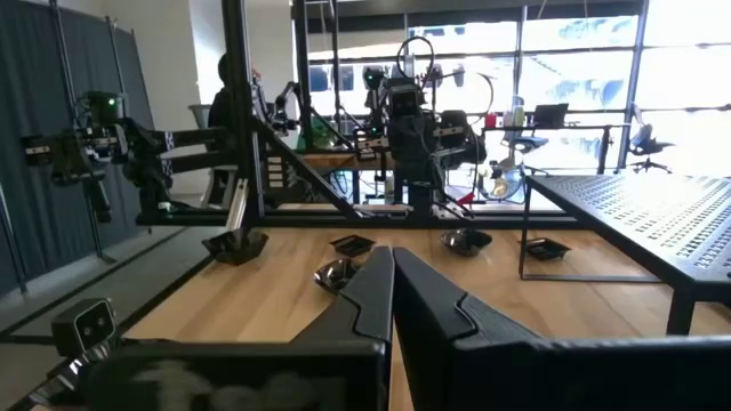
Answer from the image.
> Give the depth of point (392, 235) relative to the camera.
73.0 cm
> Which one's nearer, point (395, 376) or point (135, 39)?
point (395, 376)
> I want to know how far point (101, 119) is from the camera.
70.0 cm
